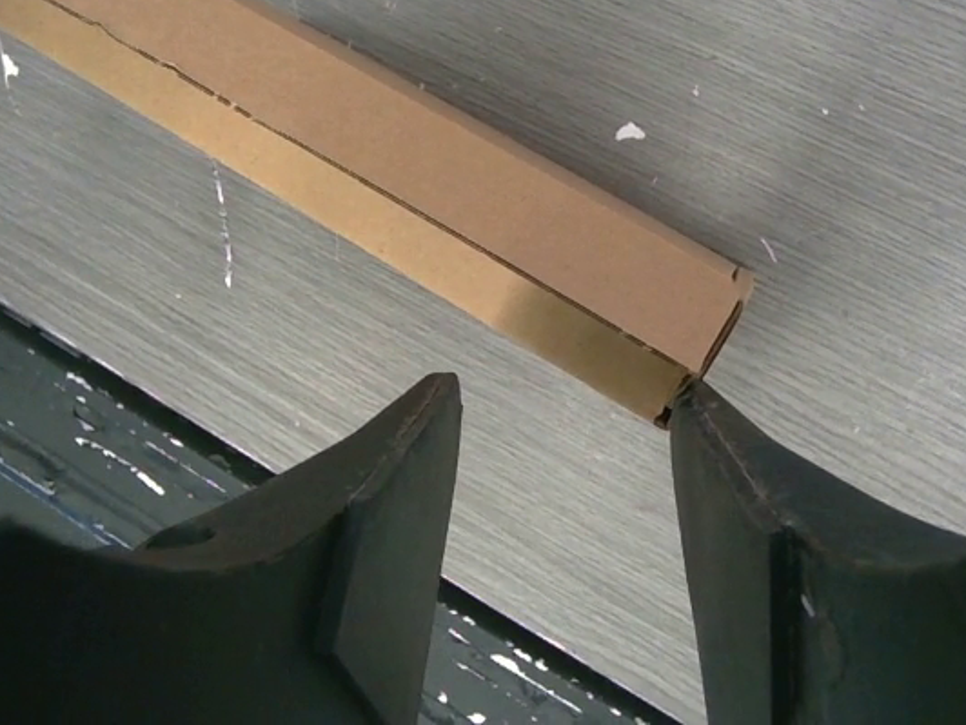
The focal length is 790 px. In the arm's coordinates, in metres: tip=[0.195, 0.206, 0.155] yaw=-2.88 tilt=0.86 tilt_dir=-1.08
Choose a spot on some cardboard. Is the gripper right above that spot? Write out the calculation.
Cardboard: at (523, 244)
Spot straight below the gripper: (574, 384)
Gap right in the image ≈ -0.010 m
Gap up in the image ≈ 0.029 m
Image right, in the arm's axes = (cos(yaw), sin(yaw)) = (cos(-2.88), sin(-2.88)) = (-0.966, -0.259)
Image up, in the arm's axes = (-sin(yaw), cos(yaw)) = (0.259, -0.966)
Move = gap right × image right + gap up × image up = -0.010 × (-0.966, -0.259) + 0.029 × (0.259, -0.966) = (0.017, -0.025) m
Target = tip + move = (0.195, 0.206) + (0.017, -0.025) = (0.212, 0.181) m
Distance to move = √(0.017² + (-0.025)²) = 0.030 m
Lined up (within 0.02 m)? 0.030 ≥ 0.02, so no
